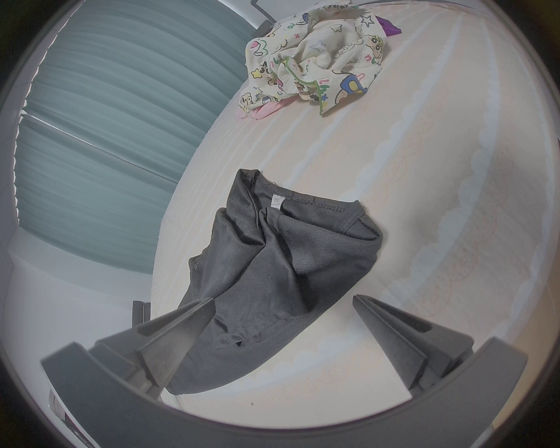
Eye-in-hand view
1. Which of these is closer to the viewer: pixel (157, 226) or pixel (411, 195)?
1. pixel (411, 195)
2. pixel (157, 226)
1. pixel (411, 195)
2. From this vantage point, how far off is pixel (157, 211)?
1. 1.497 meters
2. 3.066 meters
1. 1.497 meters
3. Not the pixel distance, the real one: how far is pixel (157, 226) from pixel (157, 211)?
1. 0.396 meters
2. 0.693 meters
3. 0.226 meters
3. 0.226 meters
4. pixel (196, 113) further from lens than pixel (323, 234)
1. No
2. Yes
2. Yes
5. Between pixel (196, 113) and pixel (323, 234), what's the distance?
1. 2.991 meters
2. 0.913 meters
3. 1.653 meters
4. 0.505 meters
3. 1.653 meters
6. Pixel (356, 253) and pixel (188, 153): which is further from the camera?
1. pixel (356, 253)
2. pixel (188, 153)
2. pixel (188, 153)
